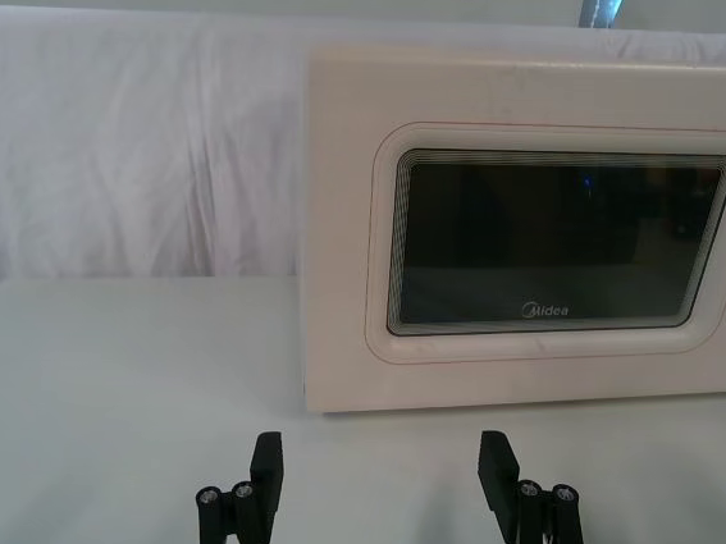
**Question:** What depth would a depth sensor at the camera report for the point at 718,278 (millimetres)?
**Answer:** 362

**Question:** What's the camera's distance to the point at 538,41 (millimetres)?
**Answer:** 636

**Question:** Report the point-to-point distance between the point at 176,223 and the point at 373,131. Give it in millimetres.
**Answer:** 447

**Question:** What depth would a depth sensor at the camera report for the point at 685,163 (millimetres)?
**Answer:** 325

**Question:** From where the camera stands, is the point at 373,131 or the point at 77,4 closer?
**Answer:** point at 373,131

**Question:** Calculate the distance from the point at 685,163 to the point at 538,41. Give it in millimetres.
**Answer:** 381

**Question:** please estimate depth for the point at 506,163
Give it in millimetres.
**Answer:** 305

